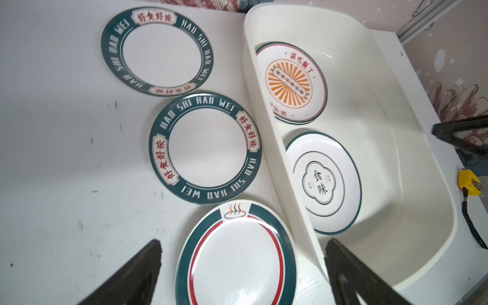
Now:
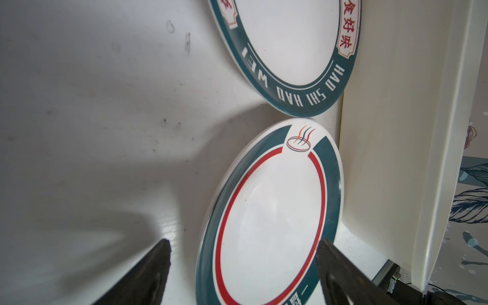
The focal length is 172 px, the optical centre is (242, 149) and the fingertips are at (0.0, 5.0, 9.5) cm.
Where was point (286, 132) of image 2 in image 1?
[219, 213]
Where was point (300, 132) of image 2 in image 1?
[230, 208]
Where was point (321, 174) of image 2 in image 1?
[263, 224]
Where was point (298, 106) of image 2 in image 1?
[223, 196]
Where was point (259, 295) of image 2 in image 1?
out of view
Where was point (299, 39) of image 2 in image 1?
[218, 161]
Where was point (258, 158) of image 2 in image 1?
[203, 235]
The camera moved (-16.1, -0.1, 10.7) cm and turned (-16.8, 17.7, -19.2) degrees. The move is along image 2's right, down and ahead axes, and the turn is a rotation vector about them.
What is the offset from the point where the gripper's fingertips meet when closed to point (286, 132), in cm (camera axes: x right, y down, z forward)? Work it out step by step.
In image 1: (219, 213)
Lens distortion: small
Corrected for the turn = (219, 213) rotated by (16.8, -17.7, 19.2) degrees = (151, 144)
Disparity in x = 151 − 286 = -135 px
Pixels from centre = 151 − 242 = -91 px
Depth = (focal length × move right − pixels from centre × move ahead) ÷ disparity = (172 × (-16.1) − (-91) × 10.7) ÷ (-135) = (-2769.2 − (-973.7)) ÷ (-135) = -1795.5 ÷ (-135) = 13.3 cm
Right of the camera = (x − centre x) × depth ÷ focal length = (286 − 242) × 13.3 ÷ 172 = 3.4 cm
Down from the camera = (y − centre y) × depth ÷ focal length = (132 − 149) × 13.3 ÷ 172 = -1.3 cm
From the fingertips = (right, down, depth) − fingertips = (3.4, -1.3, 13.3) − (0.0, 5.0, 9.5) = (3.4, -6.3, 3.8) cm
Is that point where the fingertips would close? no
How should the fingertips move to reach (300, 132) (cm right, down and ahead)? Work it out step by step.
In image 1: (230, 208)
Lens distortion: small
Corrected for the turn = (230, 208) rotated by (16.8, -17.7, 19.2) degrees = (165, 142)
Disparity in x = 165 − 300 = -135 px
Pixels from centre = 165 − 242 = -77 px
Depth = (focal length × move right − pixels from centre × move ahead) ÷ disparity = (172 × (-16.1) − (-77) × 10.7) ÷ (-135) = (-2769.2 − (-823.9)) ÷ (-135) = -1945.3 ÷ (-135) = 14.4 cm
Right of the camera = (x − centre x) × depth ÷ focal length = (300 − 242) × 14.4 ÷ 172 = 4.9 cm
Down from the camera = (y − centre y) × depth ÷ focal length = (132 − 149) × 14.4 ÷ 172 = -1.4 cm
From the fingertips = (right, down, depth) − fingertips = (4.9, -1.4, 14.4) − (0.0, 5.0, 9.5) = (4.9, -6.4, 4.9) cm
Is that point where the fingertips would close? no
